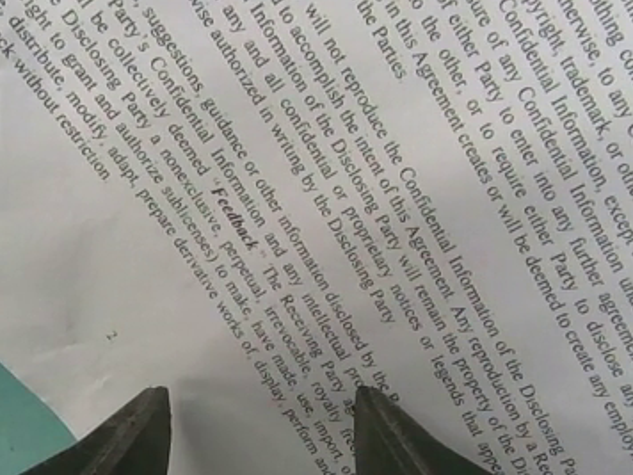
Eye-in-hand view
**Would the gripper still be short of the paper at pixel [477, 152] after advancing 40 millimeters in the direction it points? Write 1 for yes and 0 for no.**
0

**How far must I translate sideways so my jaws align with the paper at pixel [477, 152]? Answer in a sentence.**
Seen from the wrist camera, the paper at pixel [477, 152] is offset from the fingertips by 41 millimeters to the right.

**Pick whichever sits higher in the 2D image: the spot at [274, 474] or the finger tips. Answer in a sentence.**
The finger tips are higher in the 2D image.

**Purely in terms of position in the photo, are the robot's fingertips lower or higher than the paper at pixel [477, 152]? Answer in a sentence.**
The robot's fingertips are lower in the photo.

